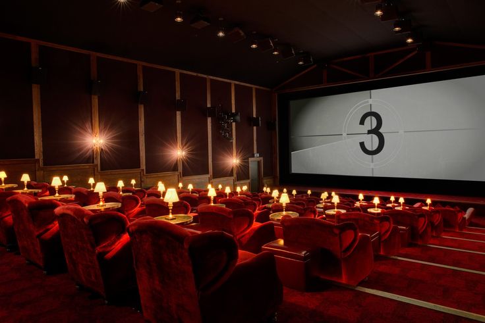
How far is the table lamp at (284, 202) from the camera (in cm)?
446.5
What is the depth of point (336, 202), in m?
4.875
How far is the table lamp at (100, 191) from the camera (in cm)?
448.0
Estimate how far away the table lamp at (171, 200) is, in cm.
359.2
